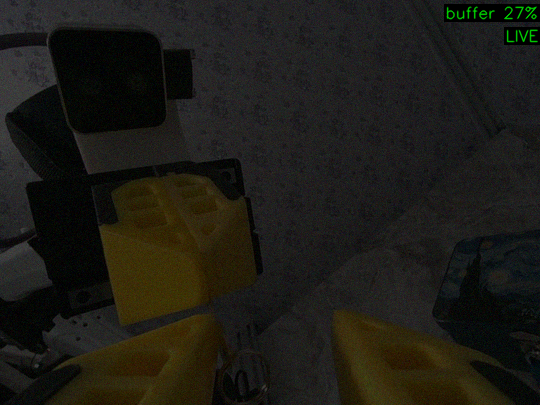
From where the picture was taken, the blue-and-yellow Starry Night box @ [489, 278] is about 35.0 centimetres away.
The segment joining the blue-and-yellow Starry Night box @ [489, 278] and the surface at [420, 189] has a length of 46.1 centimetres.
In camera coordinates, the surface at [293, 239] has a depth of 75.0 centimetres.
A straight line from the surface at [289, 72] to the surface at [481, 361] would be 69.2 centimetres long.
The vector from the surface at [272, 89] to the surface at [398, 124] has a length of 29.7 centimetres.
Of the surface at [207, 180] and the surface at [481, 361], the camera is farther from the surface at [207, 180].
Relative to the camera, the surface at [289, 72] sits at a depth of 68.6 centimetres.
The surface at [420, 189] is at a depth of 78.0 centimetres.
